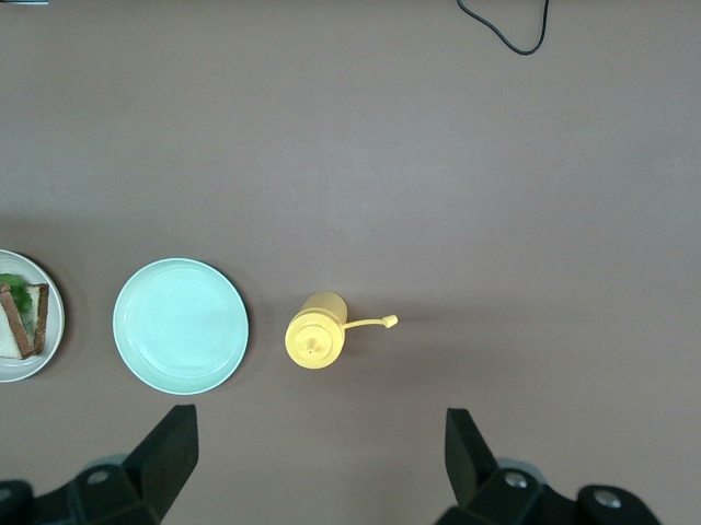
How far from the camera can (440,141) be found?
0.584 m

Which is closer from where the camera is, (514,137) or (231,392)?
(514,137)

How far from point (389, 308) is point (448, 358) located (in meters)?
0.111

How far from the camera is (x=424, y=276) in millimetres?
599

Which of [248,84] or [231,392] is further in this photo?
[231,392]

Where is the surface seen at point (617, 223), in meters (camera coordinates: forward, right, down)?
(0.580, 0.364, -0.056)

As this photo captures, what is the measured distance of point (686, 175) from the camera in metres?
0.570

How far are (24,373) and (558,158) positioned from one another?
2.726ft

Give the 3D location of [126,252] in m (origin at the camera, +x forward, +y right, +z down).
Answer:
(0.623, -0.335, -0.018)

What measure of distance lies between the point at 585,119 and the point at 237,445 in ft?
2.245

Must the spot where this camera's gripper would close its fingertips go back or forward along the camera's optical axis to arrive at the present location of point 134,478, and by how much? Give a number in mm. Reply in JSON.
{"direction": "back", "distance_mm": 51}

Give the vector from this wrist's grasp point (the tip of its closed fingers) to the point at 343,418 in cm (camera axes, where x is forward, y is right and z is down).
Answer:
(46.1, -0.3, 16.8)

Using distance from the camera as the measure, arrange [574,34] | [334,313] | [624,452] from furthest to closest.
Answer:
[624,452] → [574,34] → [334,313]

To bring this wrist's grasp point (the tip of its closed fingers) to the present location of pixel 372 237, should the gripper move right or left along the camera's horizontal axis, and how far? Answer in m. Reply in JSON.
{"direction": "right", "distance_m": 0.039}

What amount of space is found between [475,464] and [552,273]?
1.762ft

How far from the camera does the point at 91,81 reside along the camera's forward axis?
1.985ft

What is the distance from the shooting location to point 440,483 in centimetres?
62.4

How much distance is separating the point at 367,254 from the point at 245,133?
24.2 cm

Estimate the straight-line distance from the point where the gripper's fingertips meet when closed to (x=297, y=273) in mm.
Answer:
454

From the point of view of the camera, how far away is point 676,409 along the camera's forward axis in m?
0.596

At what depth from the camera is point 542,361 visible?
60.1 cm

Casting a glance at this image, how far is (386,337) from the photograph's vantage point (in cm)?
61.0

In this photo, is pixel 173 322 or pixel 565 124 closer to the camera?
pixel 565 124

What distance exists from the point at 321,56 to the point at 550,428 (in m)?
0.621

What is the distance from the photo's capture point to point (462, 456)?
4.88 inches

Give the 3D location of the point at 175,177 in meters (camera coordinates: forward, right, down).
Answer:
(0.610, -0.256, -0.125)

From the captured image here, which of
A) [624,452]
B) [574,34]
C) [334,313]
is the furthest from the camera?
[624,452]
